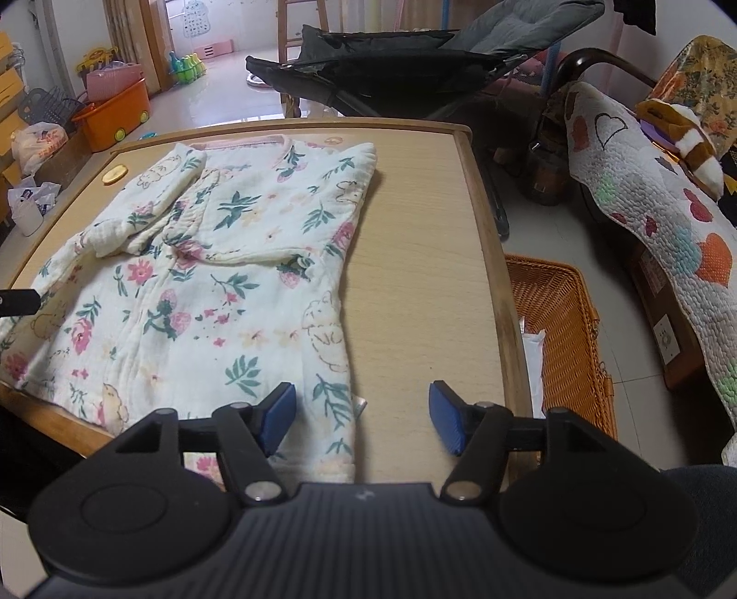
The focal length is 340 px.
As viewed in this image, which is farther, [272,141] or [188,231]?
[272,141]

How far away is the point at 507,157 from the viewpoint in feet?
3.628

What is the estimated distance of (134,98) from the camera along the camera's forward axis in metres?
1.472

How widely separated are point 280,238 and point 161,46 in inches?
122.94

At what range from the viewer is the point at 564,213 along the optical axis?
0.990m

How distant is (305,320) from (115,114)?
2220 mm

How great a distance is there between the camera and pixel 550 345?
64.5cm

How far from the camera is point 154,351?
0.177m

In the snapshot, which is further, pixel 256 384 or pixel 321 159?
pixel 321 159

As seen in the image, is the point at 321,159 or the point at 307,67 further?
the point at 307,67

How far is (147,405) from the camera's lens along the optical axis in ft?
0.513

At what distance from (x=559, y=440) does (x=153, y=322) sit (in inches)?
8.39

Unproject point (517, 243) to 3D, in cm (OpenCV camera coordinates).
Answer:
(43.7, -18.5, 89.2)

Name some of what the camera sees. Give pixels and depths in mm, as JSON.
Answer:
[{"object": "counter", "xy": [414, 240], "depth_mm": 237}, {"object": "garment", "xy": [221, 257], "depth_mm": 213}, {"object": "wicker basket", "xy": [566, 332], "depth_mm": 594}, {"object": "quilt", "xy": [645, 197], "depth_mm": 528}]

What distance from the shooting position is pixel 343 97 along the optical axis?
60.9 centimetres

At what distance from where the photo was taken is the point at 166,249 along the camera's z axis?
22.5 cm

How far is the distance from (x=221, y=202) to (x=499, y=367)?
22.9cm

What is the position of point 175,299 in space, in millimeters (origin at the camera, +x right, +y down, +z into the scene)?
(-119, -6, 194)
